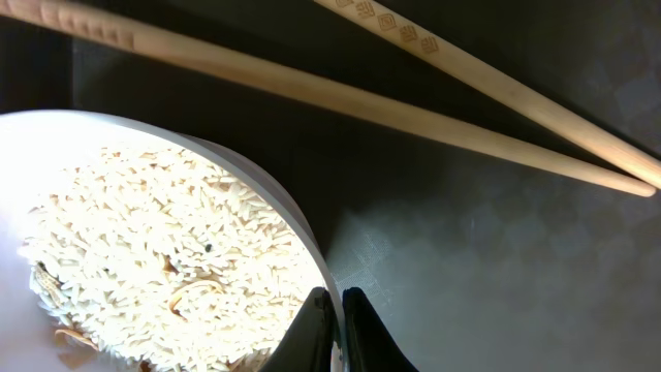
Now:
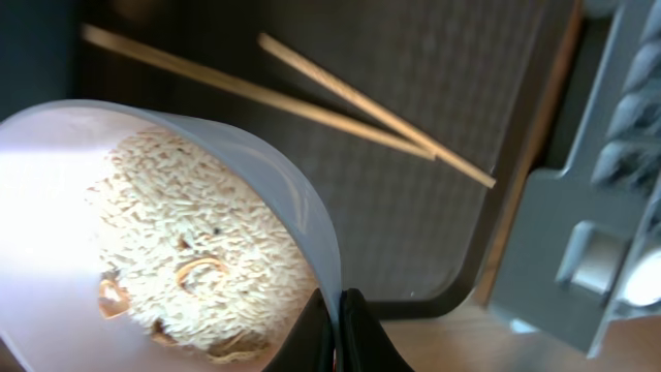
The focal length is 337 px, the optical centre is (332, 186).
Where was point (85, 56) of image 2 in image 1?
out of view
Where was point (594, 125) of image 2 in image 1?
out of view
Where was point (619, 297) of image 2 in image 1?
out of view
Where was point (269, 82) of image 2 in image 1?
[237, 22]
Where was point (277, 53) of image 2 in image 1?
out of view
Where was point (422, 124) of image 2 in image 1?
[623, 113]
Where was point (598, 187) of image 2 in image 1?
out of view
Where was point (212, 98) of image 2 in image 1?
[130, 61]
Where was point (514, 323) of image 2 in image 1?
out of view
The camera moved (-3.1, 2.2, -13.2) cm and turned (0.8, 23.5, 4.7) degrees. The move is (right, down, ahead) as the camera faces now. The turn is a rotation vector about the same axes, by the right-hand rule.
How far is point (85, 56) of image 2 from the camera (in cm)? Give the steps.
Same point in image 1: out of view, so can't triangulate
Estimated depth ≈ 17.3 cm
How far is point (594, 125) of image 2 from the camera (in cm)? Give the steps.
Same point in image 1: out of view, so can't triangulate
Estimated depth ≈ 29.0 cm
